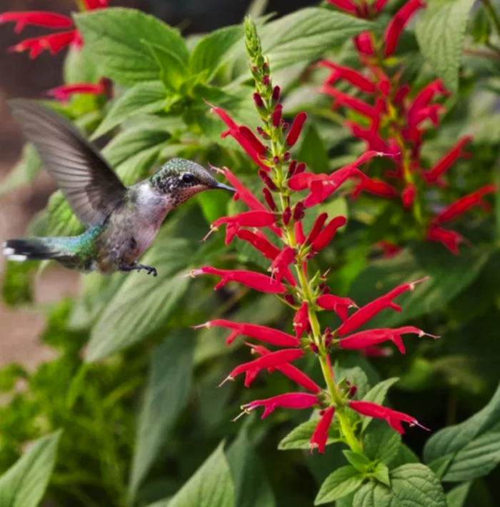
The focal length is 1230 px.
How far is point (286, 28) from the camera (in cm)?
50.7
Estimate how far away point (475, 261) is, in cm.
59.8
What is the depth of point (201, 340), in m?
0.750
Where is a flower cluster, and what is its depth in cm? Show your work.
Position in the image: (298, 269)
Opposite edges: (248, 19), (351, 448)
Apparent span = √((351 − 248)² + (448 − 19)²) = 441 px
Real span ≈ 14.7 cm
Distance from the camera = focal length × real span ÷ apparent span = 1230 × 14.7 ÷ 441 = 41.0 cm
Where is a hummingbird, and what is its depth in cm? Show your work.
Position in the image: (101, 198)
Opposite edges: (9, 103), (157, 230)
Apparent span = √((157 − 9)² + (230 − 103)²) = 195 px
Real span ≈ 6.4 cm
Distance from the camera = focal length × real span ÷ apparent span = 1230 × 6.4 ÷ 195 = 40.4 cm
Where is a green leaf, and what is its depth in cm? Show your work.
Position in the image: (413, 271)
Opposite edges: (353, 300), (488, 257)
Apparent span = √((488 − 353)² + (300 − 257)²) = 142 px
Real span ≈ 6.7 cm
Distance from the camera = focal length × real span ÷ apparent span = 1230 × 6.7 ÷ 142 = 58.0 cm
